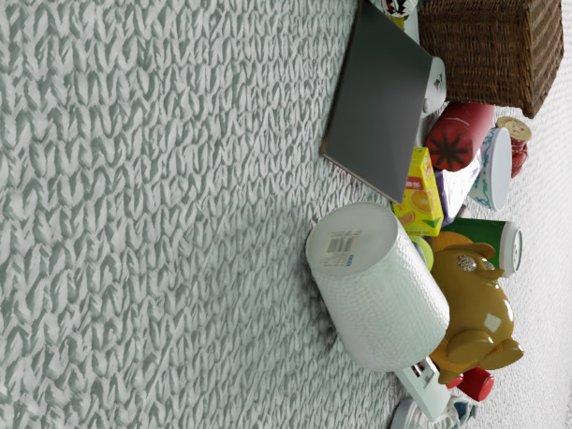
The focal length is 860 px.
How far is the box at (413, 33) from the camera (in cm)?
115.9
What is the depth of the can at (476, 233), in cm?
133.5
